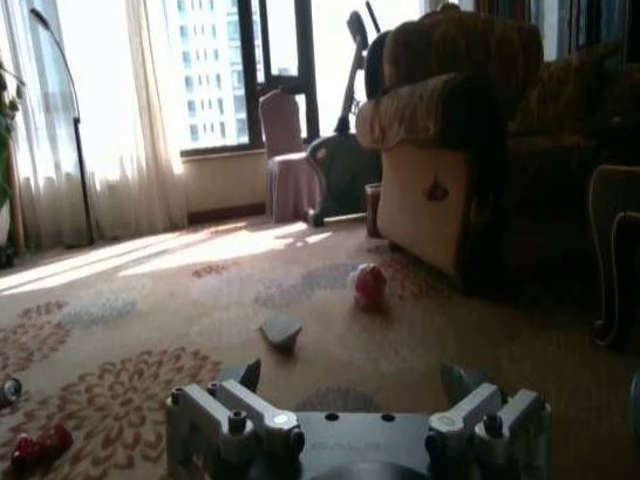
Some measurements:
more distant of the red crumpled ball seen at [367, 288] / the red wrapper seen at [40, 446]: The red crumpled ball
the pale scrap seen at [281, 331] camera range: 1.33 m
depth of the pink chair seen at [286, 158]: 3.37 m
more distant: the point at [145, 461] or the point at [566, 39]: The point at [566, 39]
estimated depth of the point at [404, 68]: 1.99 m
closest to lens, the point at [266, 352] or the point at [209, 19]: The point at [266, 352]
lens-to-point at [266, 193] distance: 3.74 m
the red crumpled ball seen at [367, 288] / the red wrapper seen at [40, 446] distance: 1.06 m
